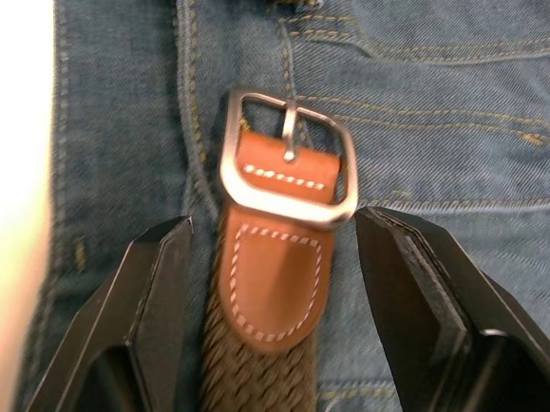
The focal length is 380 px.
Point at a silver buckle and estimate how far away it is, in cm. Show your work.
Location: (315, 215)
Edge pixels: (224, 141), (356, 178)
Size in the image = sqrt((356 - 224)**2 + (178 - 141)**2) = 137 px
Physical size ~ 4.4 cm
Depth = focal length * physical size / size in the image = 380 * 4.4 / 137 = 12.2 cm
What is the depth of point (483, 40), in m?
0.195
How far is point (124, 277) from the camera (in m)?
0.069
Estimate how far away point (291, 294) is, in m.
0.105
